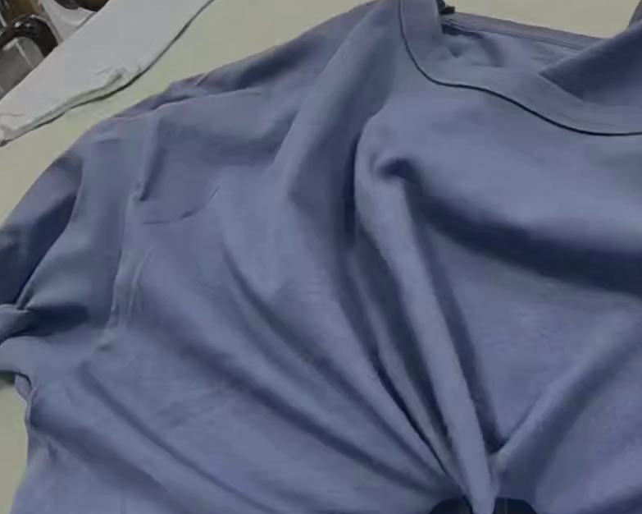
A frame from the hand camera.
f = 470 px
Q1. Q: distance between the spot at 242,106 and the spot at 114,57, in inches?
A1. A string stretched from the spot at 242,106 to the spot at 114,57 would measure 10.5 in.

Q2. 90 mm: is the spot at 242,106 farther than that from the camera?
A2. yes

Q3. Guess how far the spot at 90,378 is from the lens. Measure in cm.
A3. The spot at 90,378 lies at roughly 16.3 cm from the camera.

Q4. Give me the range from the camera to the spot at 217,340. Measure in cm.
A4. The z-distance from the camera to the spot at 217,340 is 14.5 cm.

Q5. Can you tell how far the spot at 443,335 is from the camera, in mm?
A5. Along the camera's viewing axis, the spot at 443,335 is 114 mm out.

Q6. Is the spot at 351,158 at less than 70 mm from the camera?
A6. no

